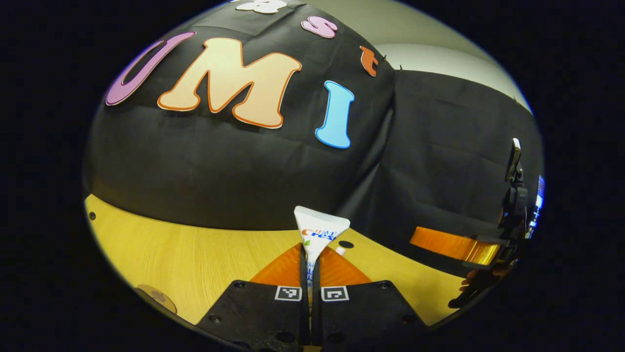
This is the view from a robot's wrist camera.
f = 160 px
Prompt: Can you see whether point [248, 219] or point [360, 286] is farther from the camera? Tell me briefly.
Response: That's point [248, 219].

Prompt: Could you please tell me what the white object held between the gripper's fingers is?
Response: A tube of Crest toothpaste

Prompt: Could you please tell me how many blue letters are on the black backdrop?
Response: There is one blue letter on the black backdrop.

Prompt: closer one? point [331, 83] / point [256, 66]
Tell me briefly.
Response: Should be point [256, 66].

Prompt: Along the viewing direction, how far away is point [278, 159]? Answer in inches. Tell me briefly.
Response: The camera is 17.1 in from point [278, 159].

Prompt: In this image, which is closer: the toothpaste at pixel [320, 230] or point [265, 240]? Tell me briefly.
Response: Going with the toothpaste at pixel [320, 230].

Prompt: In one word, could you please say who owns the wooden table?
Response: Unknown

